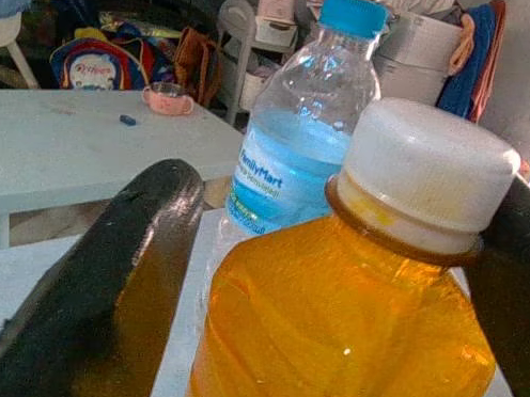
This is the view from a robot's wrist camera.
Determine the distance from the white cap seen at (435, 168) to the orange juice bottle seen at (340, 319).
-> 3.1 centimetres
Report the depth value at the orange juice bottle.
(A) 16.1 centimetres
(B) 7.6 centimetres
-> (B) 7.6 centimetres
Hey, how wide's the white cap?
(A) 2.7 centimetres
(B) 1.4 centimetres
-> (A) 2.7 centimetres
